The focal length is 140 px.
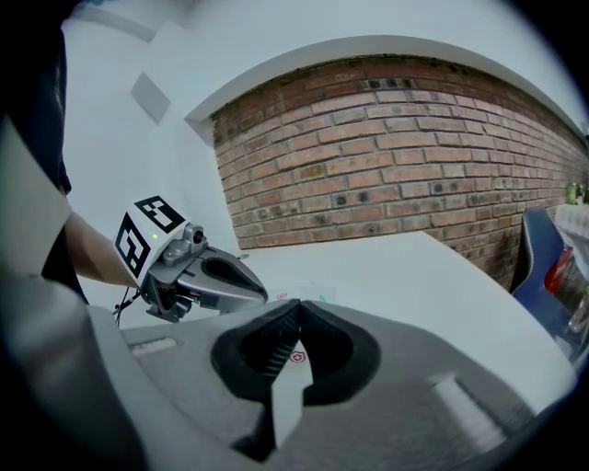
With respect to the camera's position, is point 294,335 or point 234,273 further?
point 234,273

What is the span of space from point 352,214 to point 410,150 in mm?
323

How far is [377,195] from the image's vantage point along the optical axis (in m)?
0.447

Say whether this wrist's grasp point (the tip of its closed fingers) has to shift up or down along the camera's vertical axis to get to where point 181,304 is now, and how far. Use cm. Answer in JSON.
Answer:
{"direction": "down", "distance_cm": 4.1}

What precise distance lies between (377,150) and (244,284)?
0.550m

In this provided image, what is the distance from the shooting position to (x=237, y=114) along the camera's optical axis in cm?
48.9

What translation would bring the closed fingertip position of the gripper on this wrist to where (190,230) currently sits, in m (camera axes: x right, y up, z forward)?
(-0.129, 0.058, 0.046)

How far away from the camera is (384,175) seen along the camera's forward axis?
421 mm

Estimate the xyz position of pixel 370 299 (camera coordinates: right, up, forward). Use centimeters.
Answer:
(13.5, -12.2, 22.9)

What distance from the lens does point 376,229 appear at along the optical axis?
481mm

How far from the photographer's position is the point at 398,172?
40.3 centimetres

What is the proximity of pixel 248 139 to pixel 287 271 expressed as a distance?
1.834 ft

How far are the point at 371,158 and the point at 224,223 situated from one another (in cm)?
67.4

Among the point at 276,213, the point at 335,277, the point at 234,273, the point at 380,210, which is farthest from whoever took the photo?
the point at 276,213

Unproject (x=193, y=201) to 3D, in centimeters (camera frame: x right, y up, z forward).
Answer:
(-43.1, 13.7, 49.1)

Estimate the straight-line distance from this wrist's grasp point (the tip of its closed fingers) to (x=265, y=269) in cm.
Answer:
35.2

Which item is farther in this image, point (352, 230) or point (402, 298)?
point (352, 230)

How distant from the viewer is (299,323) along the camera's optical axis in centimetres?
9.7

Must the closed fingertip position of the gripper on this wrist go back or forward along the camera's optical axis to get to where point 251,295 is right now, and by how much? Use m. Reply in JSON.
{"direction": "forward", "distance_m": 0.050}

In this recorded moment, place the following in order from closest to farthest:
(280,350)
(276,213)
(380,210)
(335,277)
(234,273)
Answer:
(280,350), (234,273), (335,277), (380,210), (276,213)

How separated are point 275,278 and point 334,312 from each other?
1.027 ft

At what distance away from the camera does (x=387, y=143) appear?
0.383 meters

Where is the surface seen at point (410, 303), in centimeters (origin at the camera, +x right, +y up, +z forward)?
(19.5, -11.9, 18.7)

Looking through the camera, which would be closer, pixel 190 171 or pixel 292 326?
pixel 292 326

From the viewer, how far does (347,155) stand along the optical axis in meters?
0.438

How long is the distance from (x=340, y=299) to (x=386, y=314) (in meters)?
0.087

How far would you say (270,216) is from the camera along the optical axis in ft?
1.927
